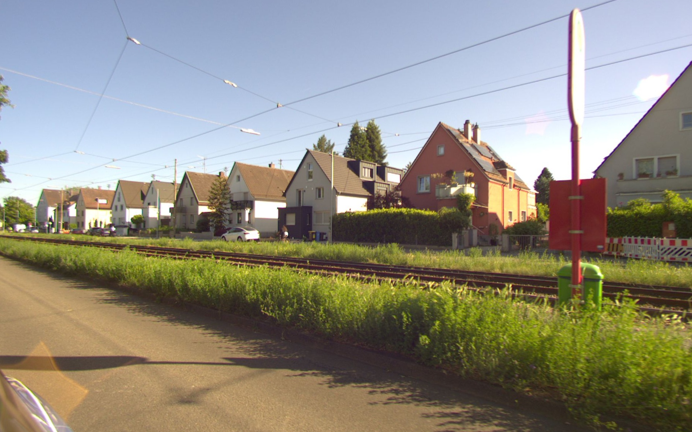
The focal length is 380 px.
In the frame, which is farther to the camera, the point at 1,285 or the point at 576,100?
the point at 1,285

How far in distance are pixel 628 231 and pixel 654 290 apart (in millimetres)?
12426

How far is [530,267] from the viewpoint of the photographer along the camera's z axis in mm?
12135

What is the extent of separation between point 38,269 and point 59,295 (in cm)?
756

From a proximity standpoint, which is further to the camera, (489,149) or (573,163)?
(489,149)

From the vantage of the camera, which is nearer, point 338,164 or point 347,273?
point 347,273

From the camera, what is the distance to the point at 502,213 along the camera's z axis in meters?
32.2

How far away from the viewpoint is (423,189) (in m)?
34.4

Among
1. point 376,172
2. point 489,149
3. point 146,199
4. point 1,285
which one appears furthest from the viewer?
point 146,199

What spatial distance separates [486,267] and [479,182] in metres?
19.2

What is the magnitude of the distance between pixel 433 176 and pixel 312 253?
16279 millimetres

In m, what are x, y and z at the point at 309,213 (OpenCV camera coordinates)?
(-4.02, -0.24, 42.80)

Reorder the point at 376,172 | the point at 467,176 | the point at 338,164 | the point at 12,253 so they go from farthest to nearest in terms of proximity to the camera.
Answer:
the point at 376,172, the point at 338,164, the point at 467,176, the point at 12,253

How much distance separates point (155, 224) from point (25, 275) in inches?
2452

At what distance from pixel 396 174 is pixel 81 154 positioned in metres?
38.2

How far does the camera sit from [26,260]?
1567 centimetres

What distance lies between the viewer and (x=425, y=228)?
26.9m

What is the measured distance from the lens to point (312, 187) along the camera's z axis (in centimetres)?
4323

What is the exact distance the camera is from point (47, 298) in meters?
8.02

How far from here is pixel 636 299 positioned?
25.9ft

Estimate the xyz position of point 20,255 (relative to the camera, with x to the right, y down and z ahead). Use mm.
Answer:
(-14817, 1754, 17507)

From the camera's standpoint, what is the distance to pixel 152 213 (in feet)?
227

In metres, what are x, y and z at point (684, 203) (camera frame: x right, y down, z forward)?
(15.72, -0.57, 17.82)
